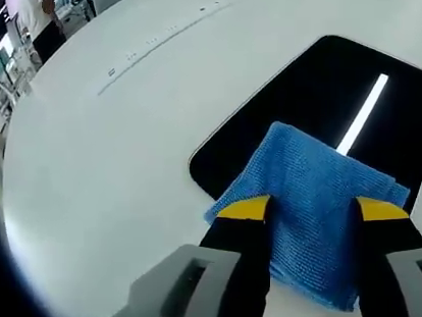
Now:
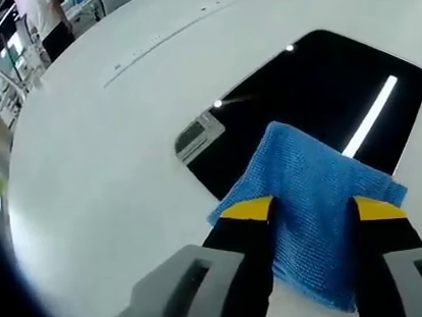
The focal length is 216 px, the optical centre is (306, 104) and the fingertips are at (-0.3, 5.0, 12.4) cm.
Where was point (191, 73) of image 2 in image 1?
[193, 80]
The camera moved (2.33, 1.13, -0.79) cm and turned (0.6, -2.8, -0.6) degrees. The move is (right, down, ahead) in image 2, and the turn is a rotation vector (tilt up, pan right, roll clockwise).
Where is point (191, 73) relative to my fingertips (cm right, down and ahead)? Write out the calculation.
Match in image 1: (193, 80)
Lens distortion: too large to triangulate
Depth by eye ≈ 23.1 cm
Right of the camera ≈ -13.9 cm
Down from the camera ≈ -3.6 cm
Offset = (right, down, depth) - fingertips = (-13.9, -3.6, 23.1) - (-0.3, 5.0, 12.4) = (-13.6, -8.6, 10.7) cm
Is that point where the fingertips would close? no
